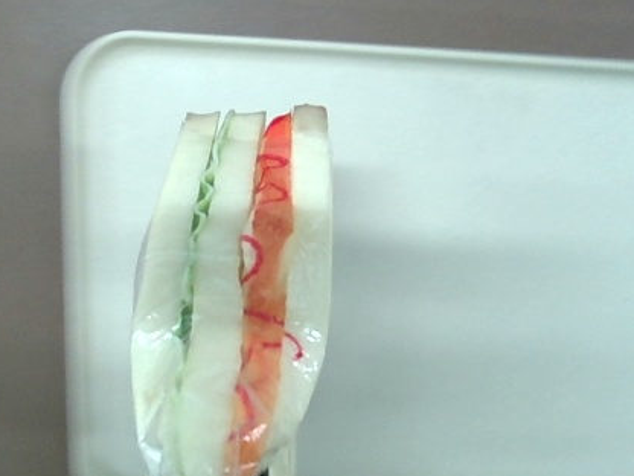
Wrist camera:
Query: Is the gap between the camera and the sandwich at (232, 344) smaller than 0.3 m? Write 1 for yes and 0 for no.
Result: 1
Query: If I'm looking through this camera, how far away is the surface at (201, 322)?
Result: 0.123 m
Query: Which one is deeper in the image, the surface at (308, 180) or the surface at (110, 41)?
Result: The surface at (110, 41)
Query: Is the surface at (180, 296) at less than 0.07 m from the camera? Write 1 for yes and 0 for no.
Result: 0
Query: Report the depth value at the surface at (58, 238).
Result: 0.308 m
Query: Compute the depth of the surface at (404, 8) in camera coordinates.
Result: 0.303 m
